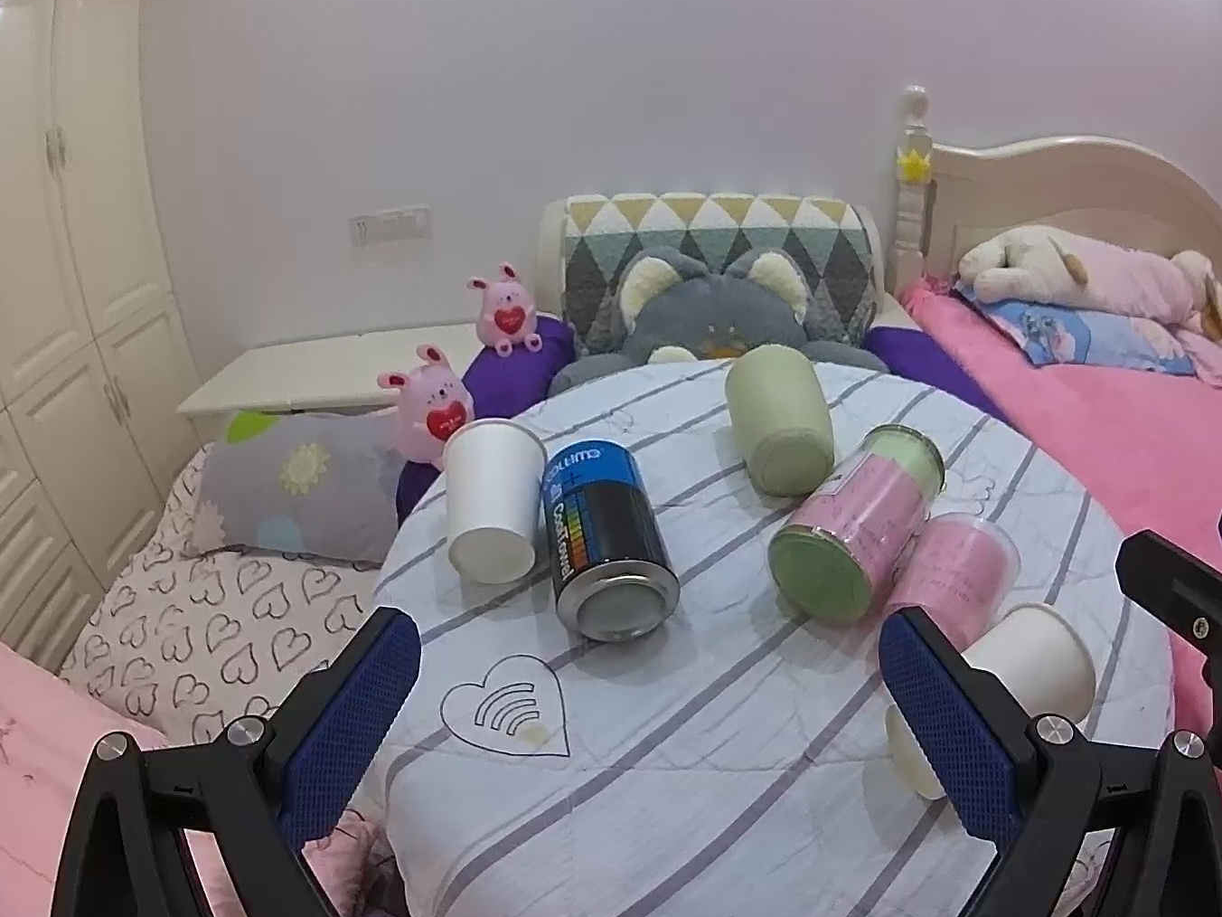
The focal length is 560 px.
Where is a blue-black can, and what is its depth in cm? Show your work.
Position in the image: (609, 540)
Edges: (550, 561), (656, 522)
Size in the image = sqrt((656 - 550)**2 + (561 - 522)**2) = 113 px
Real size ~ 6.1 cm
Distance = focal length * real size / size in the image = 560 * 6.1 / 113 = 30.2 cm
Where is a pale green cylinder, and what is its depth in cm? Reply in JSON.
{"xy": [781, 422], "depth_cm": 37.5}
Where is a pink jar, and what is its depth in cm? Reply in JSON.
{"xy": [962, 562], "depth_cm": 25.4}
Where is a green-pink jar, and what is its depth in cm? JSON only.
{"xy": [853, 526], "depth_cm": 27.7}
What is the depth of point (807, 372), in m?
0.42
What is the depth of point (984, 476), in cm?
39.7
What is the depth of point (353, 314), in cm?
139.9
